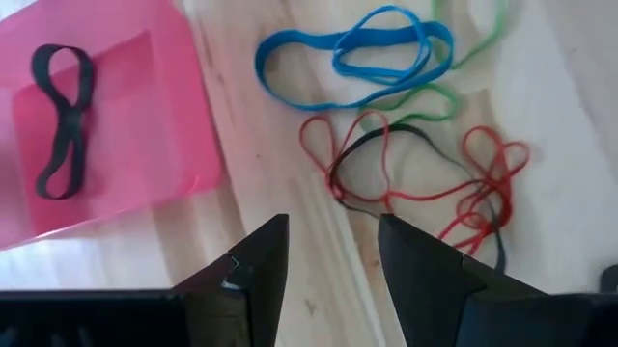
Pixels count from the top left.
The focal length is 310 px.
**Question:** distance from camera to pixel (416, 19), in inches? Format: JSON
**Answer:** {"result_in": 8.4}

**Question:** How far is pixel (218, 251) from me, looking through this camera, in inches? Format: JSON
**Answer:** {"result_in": 10.7}

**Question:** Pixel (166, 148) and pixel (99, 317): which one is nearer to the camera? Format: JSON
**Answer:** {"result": "pixel (99, 317)"}

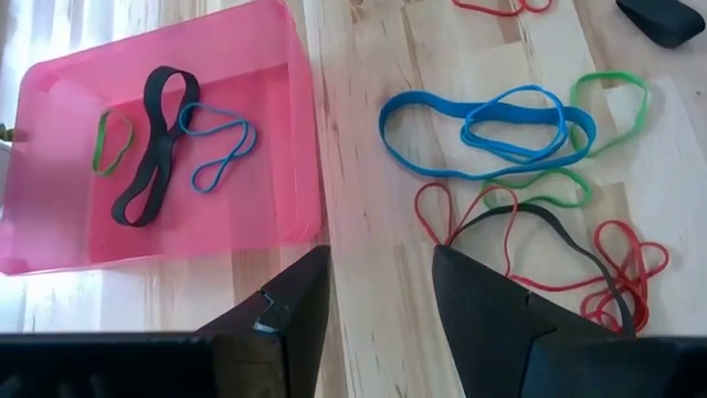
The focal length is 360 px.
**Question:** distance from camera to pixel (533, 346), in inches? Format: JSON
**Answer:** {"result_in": 2.3}

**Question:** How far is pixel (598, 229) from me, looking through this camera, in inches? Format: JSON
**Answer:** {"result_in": 9.4}

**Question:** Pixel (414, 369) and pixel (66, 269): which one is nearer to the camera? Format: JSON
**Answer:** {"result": "pixel (414, 369)"}

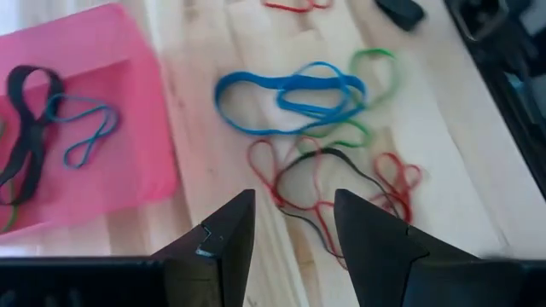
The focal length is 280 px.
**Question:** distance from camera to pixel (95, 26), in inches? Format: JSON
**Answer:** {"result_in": 10.4}

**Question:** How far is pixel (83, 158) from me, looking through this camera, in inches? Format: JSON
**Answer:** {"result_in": 11.5}

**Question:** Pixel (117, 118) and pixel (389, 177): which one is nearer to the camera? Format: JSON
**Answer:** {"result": "pixel (389, 177)"}

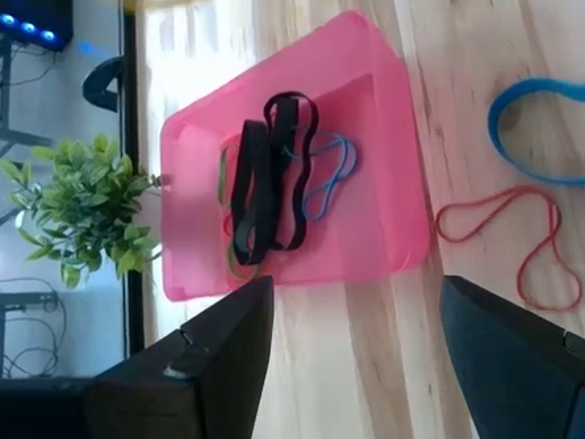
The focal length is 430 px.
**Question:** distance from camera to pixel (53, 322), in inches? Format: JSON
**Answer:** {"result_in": 115.4}

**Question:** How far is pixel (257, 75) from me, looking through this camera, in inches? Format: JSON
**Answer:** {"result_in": 14.4}

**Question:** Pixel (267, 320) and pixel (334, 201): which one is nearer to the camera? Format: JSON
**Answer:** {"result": "pixel (267, 320)"}

